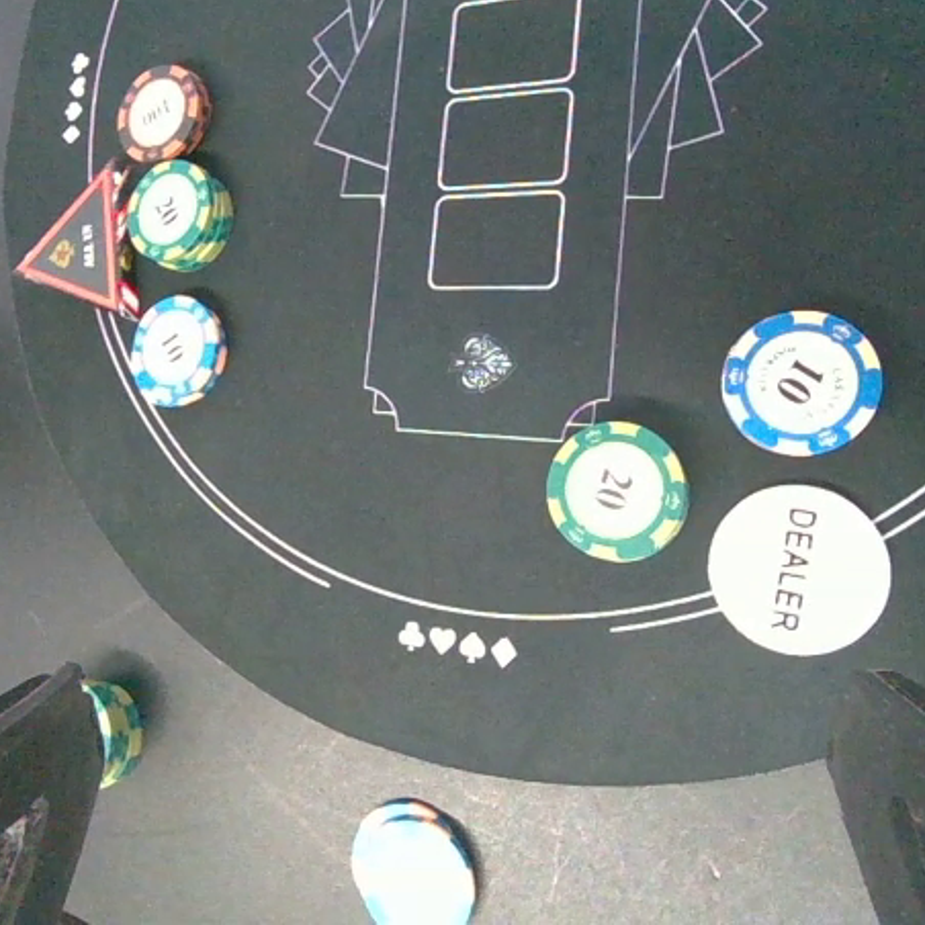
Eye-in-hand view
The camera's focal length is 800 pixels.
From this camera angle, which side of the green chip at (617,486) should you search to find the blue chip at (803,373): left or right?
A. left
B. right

B.

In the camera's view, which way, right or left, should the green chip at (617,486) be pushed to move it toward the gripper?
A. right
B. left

B.

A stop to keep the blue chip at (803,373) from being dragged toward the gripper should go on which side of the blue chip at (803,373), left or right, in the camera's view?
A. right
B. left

B.

